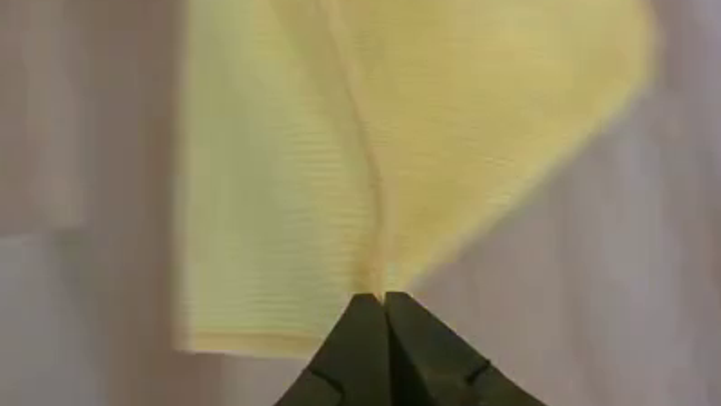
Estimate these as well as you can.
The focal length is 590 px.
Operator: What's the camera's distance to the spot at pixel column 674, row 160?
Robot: 27.7 cm
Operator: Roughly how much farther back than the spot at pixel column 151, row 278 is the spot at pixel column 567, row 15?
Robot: 7.6 cm
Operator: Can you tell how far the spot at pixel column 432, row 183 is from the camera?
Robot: 22.2 cm
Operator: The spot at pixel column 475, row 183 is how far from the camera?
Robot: 23.1 cm
